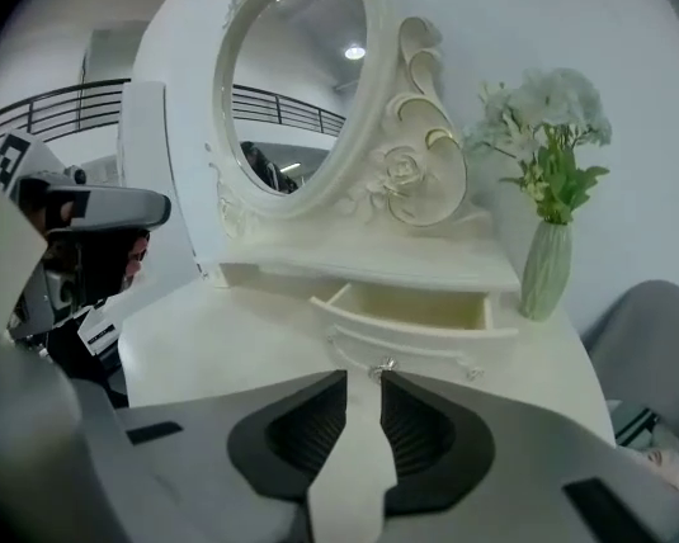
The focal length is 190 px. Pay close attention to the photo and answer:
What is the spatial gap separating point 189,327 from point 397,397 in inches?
17.07

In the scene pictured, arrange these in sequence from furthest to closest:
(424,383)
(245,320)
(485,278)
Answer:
(245,320) → (485,278) → (424,383)

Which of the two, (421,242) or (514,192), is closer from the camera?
(514,192)

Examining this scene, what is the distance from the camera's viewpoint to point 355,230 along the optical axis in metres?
0.33

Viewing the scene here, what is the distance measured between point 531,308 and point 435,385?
226 mm

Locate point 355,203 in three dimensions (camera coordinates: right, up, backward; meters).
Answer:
(0.026, 0.114, -0.310)

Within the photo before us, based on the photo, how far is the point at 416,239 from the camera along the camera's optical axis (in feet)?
0.88

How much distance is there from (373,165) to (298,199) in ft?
0.54

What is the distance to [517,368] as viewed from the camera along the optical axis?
0.14m

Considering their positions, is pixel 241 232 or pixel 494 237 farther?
pixel 241 232

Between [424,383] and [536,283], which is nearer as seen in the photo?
[424,383]

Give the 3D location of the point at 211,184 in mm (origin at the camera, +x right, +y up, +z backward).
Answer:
(-419, 279, -541)

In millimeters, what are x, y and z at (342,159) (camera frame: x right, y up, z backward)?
(1, 177, -278)

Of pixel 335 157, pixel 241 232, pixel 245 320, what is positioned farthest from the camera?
pixel 241 232

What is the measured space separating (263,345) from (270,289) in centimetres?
17.5

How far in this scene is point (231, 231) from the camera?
1.809 ft

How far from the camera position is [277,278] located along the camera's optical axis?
0.47m

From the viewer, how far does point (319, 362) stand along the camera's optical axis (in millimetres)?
219

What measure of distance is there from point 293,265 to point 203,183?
0.60 metres

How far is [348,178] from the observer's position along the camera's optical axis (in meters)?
0.29

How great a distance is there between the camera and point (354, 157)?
0.27 m

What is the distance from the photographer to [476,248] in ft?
0.66

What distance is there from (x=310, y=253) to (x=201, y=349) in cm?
24.7
